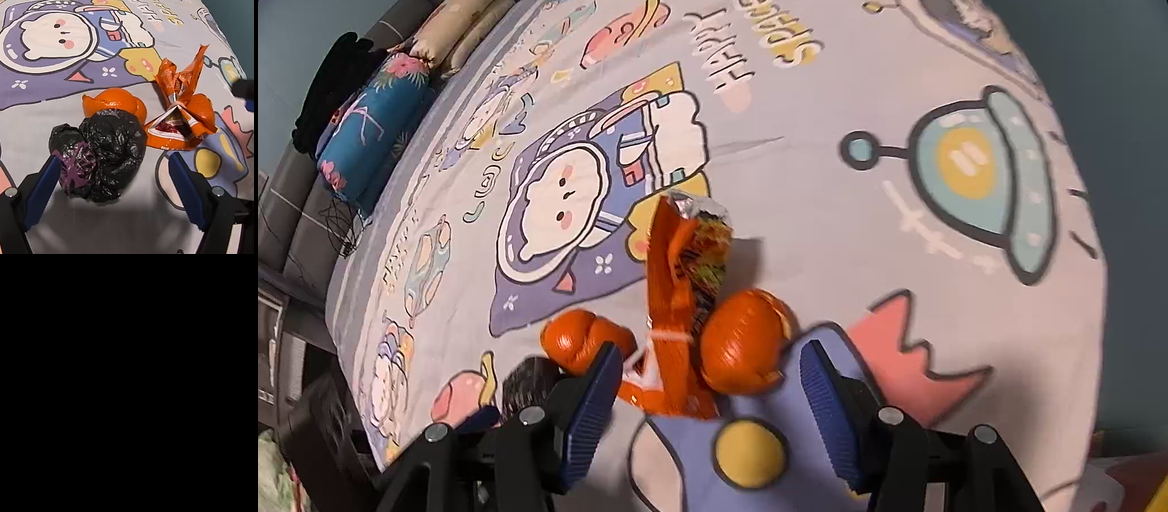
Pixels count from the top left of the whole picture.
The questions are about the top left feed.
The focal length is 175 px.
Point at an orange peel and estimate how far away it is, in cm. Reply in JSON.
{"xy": [114, 103], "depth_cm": 16.2}
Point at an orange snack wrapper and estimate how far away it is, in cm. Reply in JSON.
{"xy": [176, 100], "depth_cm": 19.2}
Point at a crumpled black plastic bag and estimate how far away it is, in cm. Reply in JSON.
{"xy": [102, 151], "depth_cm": 12.4}
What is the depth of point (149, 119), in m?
0.20
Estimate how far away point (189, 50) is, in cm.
30.1
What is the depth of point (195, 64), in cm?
18.5
